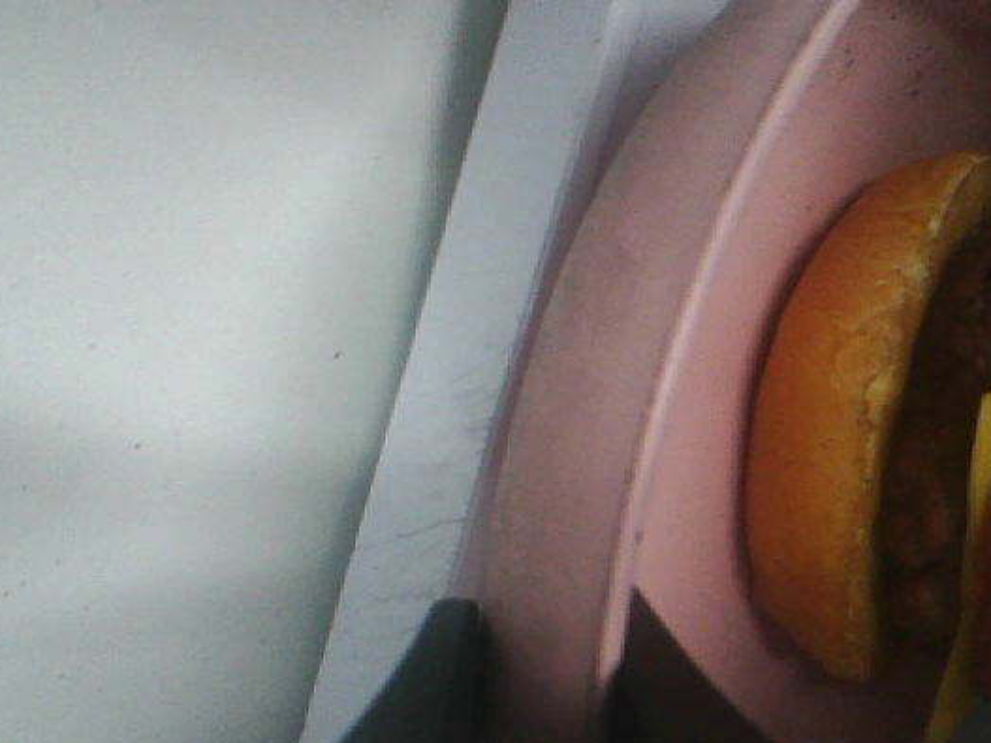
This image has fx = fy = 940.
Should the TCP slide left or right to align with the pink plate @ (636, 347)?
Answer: Right
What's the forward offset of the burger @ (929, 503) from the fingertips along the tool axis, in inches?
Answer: 1.2 inches
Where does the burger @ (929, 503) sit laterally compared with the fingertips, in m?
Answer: Right by 0.065 metres
